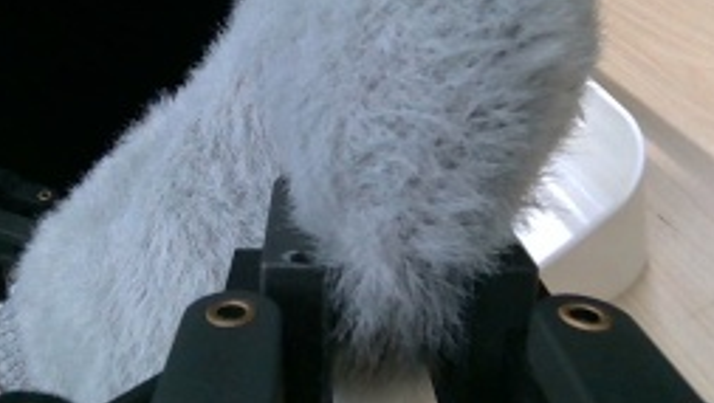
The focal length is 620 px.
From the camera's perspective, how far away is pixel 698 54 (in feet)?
1.206

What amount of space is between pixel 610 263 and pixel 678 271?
0.195 feet

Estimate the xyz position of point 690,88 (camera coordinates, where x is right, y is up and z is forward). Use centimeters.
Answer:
(18.8, 6.5, 35.9)

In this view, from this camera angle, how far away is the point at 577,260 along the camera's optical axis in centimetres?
25.0

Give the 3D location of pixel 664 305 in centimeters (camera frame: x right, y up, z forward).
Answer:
(14.6, -4.9, 30.6)

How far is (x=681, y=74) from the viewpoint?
36.6 cm

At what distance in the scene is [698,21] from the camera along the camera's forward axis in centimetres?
37.9

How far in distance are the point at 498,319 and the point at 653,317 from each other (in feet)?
0.864

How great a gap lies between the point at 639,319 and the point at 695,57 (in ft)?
0.542

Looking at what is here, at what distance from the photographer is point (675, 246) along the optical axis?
1.045ft

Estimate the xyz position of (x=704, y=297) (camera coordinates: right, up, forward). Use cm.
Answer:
(16.2, -4.4, 30.2)

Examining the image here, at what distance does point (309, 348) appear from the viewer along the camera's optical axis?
0.077 meters

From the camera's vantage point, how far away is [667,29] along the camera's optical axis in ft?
1.266

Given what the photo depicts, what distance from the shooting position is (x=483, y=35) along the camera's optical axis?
0.248 feet

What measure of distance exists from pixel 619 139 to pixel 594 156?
46mm

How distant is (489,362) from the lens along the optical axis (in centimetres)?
7.8
